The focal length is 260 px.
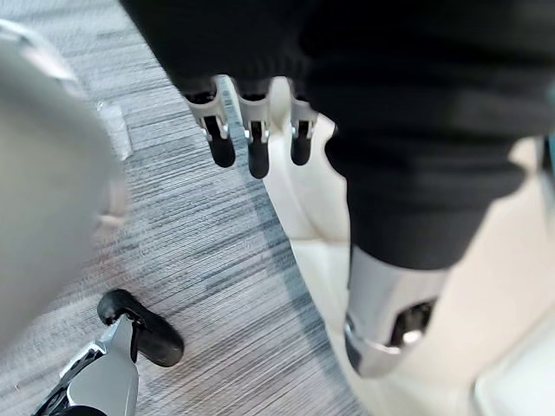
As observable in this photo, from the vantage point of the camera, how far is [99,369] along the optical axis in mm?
312

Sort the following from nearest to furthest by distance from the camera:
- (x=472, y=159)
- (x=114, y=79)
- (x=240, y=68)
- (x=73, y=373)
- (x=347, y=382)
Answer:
(x=472, y=159)
(x=240, y=68)
(x=73, y=373)
(x=114, y=79)
(x=347, y=382)

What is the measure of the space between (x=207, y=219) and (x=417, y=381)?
470 millimetres

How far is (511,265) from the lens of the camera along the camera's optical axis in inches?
11.89

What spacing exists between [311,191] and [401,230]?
0.323m

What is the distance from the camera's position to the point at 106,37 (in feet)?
1.777

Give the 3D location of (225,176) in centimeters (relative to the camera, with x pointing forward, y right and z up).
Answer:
(60.8, -14.0, 8.9)

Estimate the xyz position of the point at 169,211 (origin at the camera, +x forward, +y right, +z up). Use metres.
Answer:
(0.562, -0.248, 0.008)

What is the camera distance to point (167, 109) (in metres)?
0.575

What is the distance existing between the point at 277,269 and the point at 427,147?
60.1 centimetres

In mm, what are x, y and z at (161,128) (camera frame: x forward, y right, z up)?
(568, -267, 185)

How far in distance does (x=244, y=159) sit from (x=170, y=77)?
553 millimetres

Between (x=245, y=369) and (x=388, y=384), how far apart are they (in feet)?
1.051

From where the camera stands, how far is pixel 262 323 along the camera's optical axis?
60.9 centimetres

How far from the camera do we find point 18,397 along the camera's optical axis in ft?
1.494

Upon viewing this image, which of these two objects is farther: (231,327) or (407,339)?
(231,327)

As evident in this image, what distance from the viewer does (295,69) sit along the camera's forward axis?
2.56 inches

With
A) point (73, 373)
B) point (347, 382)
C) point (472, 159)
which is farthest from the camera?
point (347, 382)

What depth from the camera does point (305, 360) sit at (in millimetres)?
639

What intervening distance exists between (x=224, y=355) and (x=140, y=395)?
0.171 m

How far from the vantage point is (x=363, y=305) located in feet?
0.244

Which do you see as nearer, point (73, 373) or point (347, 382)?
point (73, 373)

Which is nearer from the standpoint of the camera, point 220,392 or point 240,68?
point 240,68
